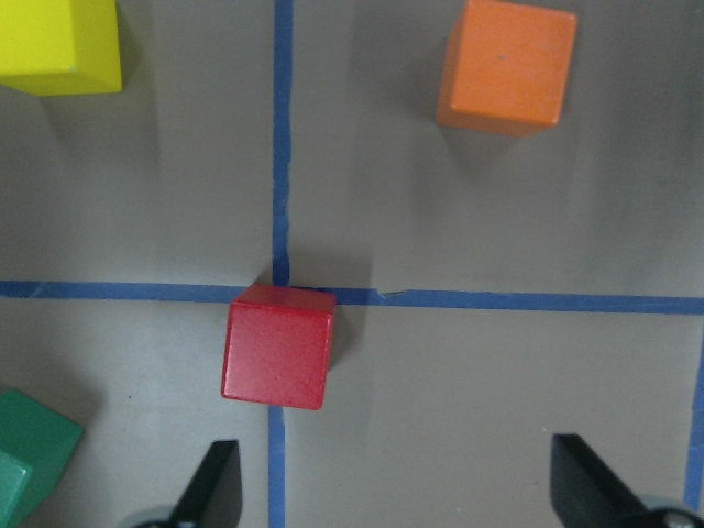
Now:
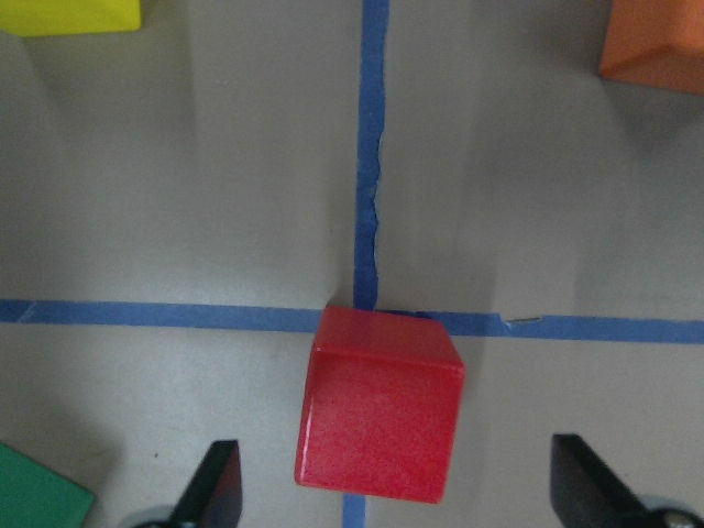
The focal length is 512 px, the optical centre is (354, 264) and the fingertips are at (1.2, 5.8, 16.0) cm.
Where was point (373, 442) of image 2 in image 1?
[273, 365]
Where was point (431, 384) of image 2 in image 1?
[310, 325]
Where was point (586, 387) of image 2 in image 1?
[439, 340]
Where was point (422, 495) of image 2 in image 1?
[308, 403]
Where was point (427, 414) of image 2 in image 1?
[308, 345]
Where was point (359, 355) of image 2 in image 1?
[262, 306]
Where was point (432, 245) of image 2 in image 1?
[327, 241]
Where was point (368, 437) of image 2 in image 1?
[269, 362]
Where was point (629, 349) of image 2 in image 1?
[468, 313]
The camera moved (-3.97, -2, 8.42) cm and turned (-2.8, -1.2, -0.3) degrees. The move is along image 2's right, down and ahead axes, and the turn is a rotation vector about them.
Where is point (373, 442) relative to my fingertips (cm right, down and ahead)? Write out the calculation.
In image 1: (273, 365)
Lens distortion: small
Corrected for the turn = (273, 365) rotated by (2.8, 1.2, 0.3) degrees = (284, 339)
Shift in y = 339 - 442 = -103 px
Pixels from centre = 339 - 264 = 75 px
Depth = (focal length · move down - pixels from centre · move ahead) / shift = (512 · (-2) - 75 · 8.42) / (-103) = (-1024 - 631.5) / (-103) = -1655.5 / (-103) = 16.1 cm
Right of the camera = (x - centre x) · depth / focal length = (373 - 354) · 16.1 / 512 = 0.6 cm
Down from the camera = (y - centre y) · depth / focal length = (442 - 264) · 16.1 / 512 = 5.6 cm
Offset = (right, down, depth) - fingertips = (0.6, 5.6, 16.1) - (1.2, 5.8, 16.0) = (-0.6, -0.2, 0.1) cm
Between the fingers? yes
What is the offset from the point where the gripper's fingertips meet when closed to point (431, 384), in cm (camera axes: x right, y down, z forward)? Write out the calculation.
In image 1: (310, 325)
Lens distortion: small
Corrected for the turn = (310, 325) rotated by (2.8, 1.2, 0.3) degrees = (321, 299)
Shift in x = 321 - 431 = -110 px
Pixels from centre = 321 - 354 = -33 px
Depth = (focal length · move right - pixels from centre · move ahead) / shift = (512 · (-3.97) - (-33) · 8.42) / (-110) = (-2032.64 - (-277.86)) / (-110) = -1754.78 / (-110) = 16.0 cm
Right of the camera = (x - centre x) · depth / focal length = (431 - 354) · 16.0 / 512 = 2.4 cm
Down from the camera = (y - centre y) · depth / focal length = (384 - 264) · 16.0 / 512 = 3.8 cm
Offset = (right, down, depth) - fingertips = (2.4, 3.8, 16.0) - (1.2, 5.8, 16.0) = (1.2, -2.0, 0.0) cm
Between the fingers? no
